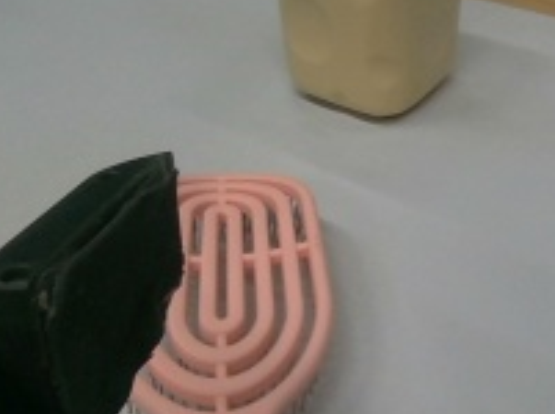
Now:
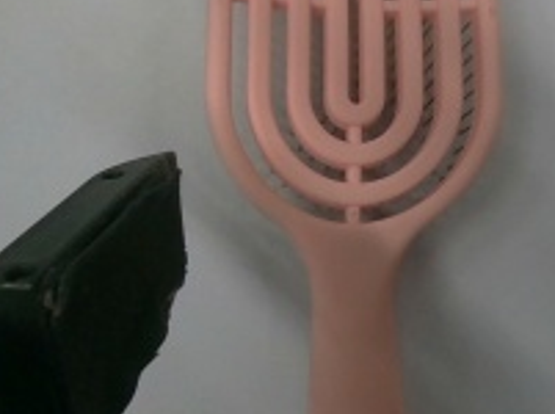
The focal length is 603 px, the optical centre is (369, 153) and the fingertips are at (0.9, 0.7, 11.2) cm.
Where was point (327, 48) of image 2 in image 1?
[201, 287]
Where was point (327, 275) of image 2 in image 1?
out of view
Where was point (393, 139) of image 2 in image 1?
[252, 340]
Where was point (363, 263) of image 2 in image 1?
out of view
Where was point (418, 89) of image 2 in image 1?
[269, 304]
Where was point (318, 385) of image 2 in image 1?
out of view
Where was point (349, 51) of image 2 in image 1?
[217, 288]
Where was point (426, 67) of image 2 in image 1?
[276, 291]
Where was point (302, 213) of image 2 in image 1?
[180, 408]
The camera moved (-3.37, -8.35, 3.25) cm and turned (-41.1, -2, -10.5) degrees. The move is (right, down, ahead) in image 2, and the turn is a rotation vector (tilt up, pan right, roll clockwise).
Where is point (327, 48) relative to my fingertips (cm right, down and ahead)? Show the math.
Match in image 1: (201, 287)
Lens distortion: small
With the camera's turn undone = (201, 287) rotated by (41.1, 2, 10.5) degrees = (224, -210)
Shift in y = -210 - 48 = -258 px
Pixels from centre = -210 - 153 = -363 px
Depth = (focal length × move down - pixels from centre × move ahead) / shift = (603 × (-8.35) - (-363) × 3.25) / (-258) = (-5035.05 - (-1179.75)) / (-258) = -3855.3 / (-258) = 14.9 cm
Right of the camera = (x - centre x) × depth / focal length = (327 - 369) × 14.9 / 603 = -1.0 cm
Down from the camera = (y - centre y) × depth / focal length = (48 - 153) × 14.9 / 603 = -2.6 cm
From the fingertips = (right, down, depth) - fingertips = (-1.0, -2.6, 14.9) - (0.9, 0.7, 11.2) = (-1.9, -3.3, 3.7) cm
Would the fingertips close on that exact spot? no
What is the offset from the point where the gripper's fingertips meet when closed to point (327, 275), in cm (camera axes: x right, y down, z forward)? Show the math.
Match in image 1: out of view, so can't triangulate
Depth ≈ 14.6 cm
Right of the camera = (x - centre x) × depth / focal length = (327 - 369) × 14.6 / 603 = -1.0 cm
Down from the camera = (y - centre y) × depth / focal length = (275 - 153) × 14.6 / 603 = 3.0 cm
From the fingertips = (right, down, depth) - fingertips = (-1.0, 3.0, 14.6) - (0.9, 0.7, 11.2) = (-1.9, 2.3, 3.4) cm
Would the fingertips close on that exact spot? no
